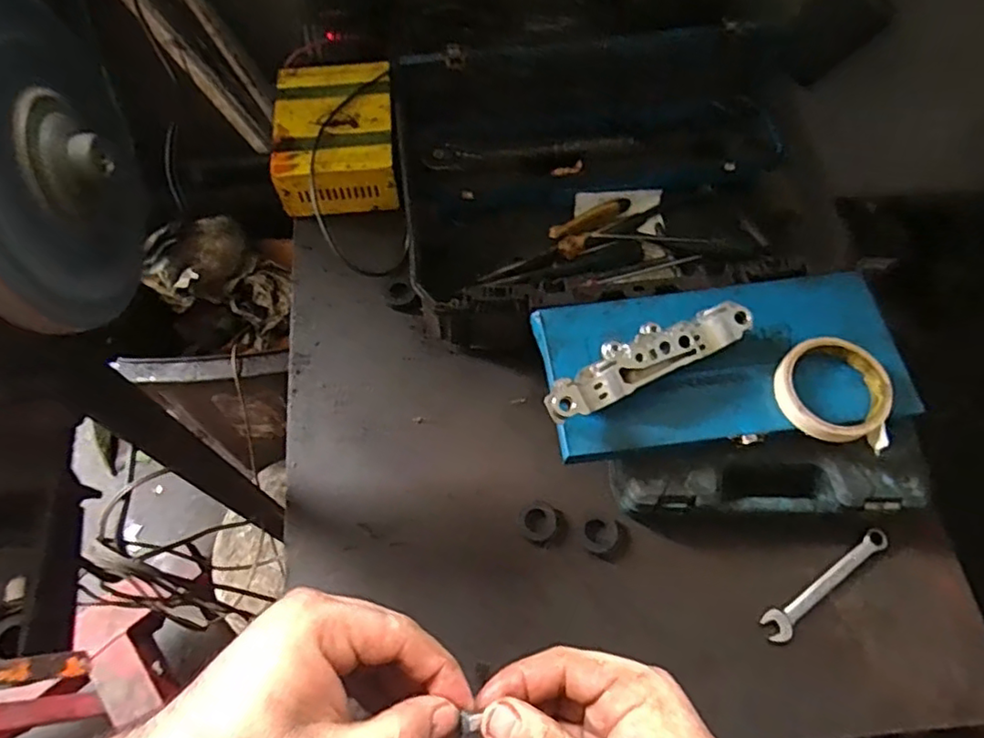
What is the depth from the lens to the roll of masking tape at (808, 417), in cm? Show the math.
Opposite edges: (773, 395), (894, 395)
Physical size parallel to the image plane ≈ 10.4 cm
Apparent size = 894 - 773 = 121 px
Focal length ≈ 610 px
Distance = focal length * physical size / apparent size = 610 * 10.4 / 121 = 52.4 cm
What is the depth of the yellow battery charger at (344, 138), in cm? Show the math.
Opposite edges: (334, 64), (334, 215)
Physical size parallel to the image plane ≈ 18.2 cm
Apparent size = 215 - 64 = 151 px
Distance = focal length * physical size / apparent size = 610 * 18.2 / 151 = 73.5 cm
